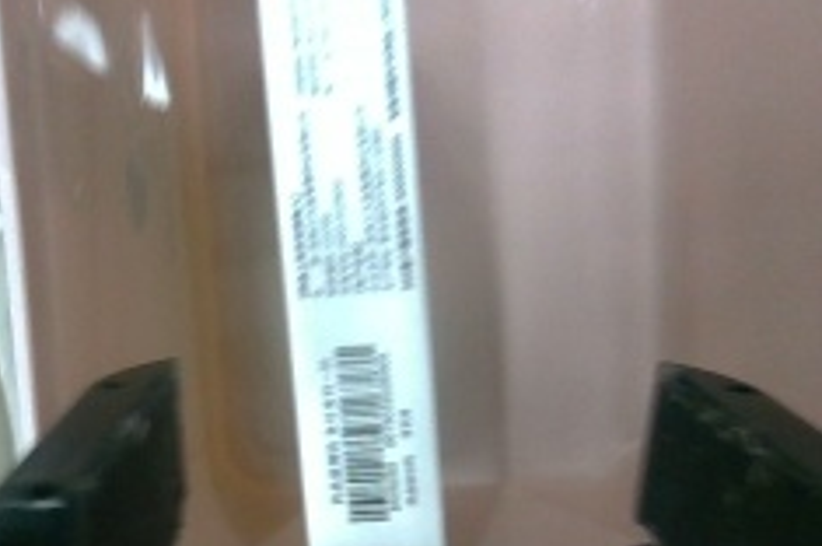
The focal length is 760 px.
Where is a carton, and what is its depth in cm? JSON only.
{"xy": [358, 225], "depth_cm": 15.5}
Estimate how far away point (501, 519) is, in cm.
23.3
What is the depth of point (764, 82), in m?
0.219
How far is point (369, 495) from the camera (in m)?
0.159
